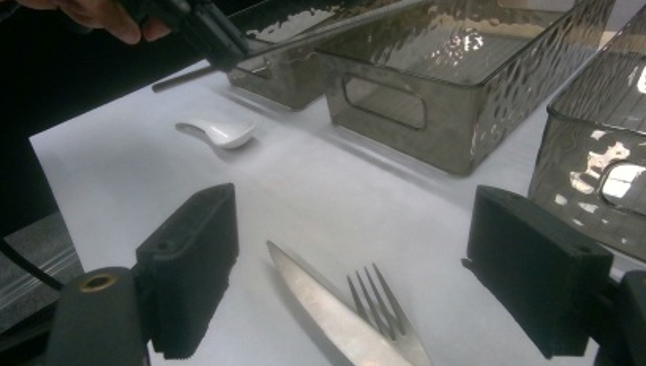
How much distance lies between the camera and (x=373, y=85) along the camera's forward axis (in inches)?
10.55

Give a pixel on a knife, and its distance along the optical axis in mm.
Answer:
(327,306), 188 mm

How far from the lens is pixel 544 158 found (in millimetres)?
191

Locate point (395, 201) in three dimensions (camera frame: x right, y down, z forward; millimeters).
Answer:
(54, 13, 254)

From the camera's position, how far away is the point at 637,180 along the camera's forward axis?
0.17 meters

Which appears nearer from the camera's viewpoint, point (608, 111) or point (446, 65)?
point (608, 111)

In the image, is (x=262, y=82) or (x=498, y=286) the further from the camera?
(x=262, y=82)

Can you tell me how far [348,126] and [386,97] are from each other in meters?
0.07

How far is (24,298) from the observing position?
1.14 metres

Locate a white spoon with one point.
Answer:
(221,133)

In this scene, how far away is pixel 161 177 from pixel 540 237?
32.7cm

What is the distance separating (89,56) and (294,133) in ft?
2.68

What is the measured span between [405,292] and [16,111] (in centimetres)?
117.9

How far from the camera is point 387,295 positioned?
0.652 feet

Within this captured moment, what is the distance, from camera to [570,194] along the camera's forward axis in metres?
0.19

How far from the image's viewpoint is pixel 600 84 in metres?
0.24

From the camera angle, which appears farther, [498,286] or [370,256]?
[370,256]

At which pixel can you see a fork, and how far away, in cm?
[383,306], 19.4 cm

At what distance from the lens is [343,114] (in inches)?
12.68

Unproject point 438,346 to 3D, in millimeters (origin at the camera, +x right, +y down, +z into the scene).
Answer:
(59, 84, 175)
